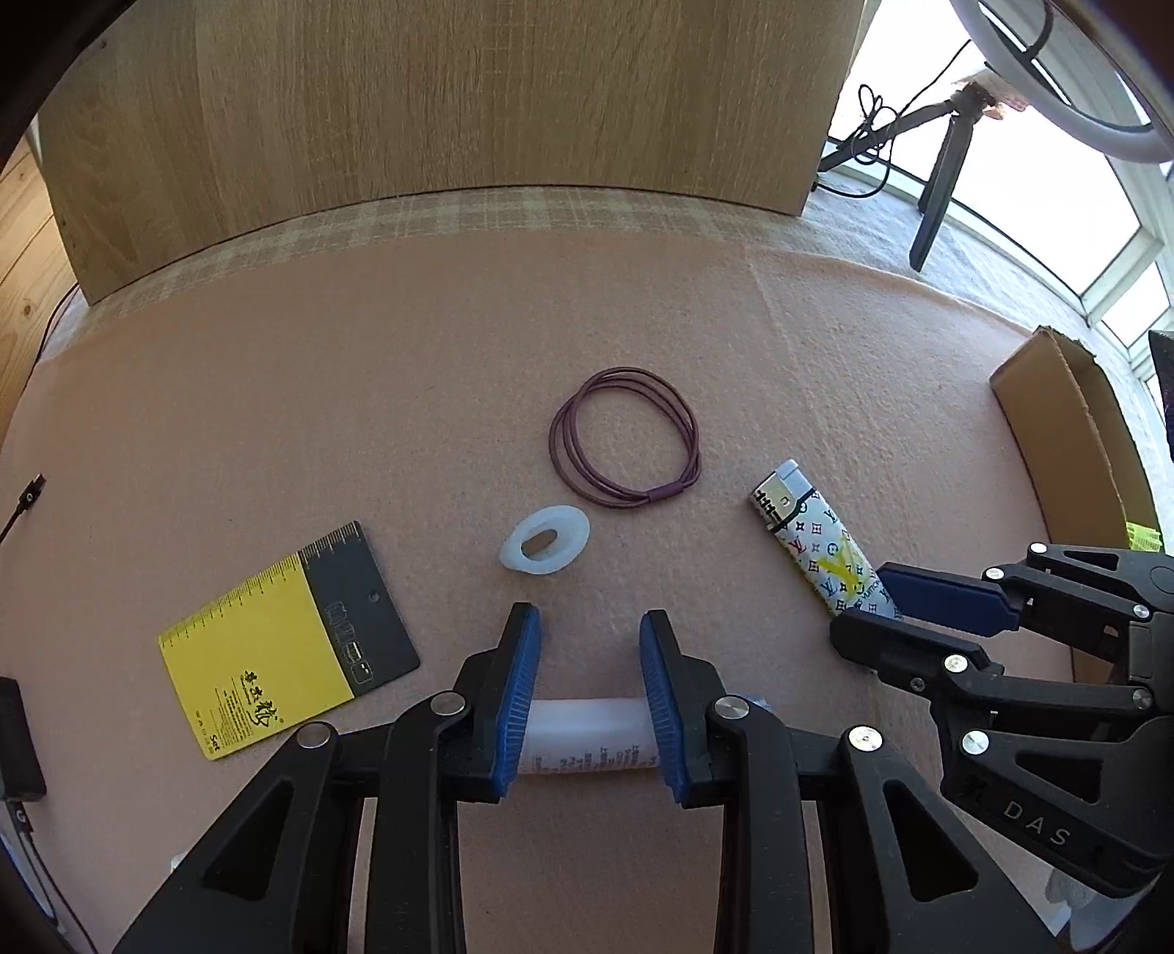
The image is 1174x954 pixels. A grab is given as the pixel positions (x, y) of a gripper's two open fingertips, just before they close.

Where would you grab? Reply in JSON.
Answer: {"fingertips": [[506, 500], [589, 597]]}

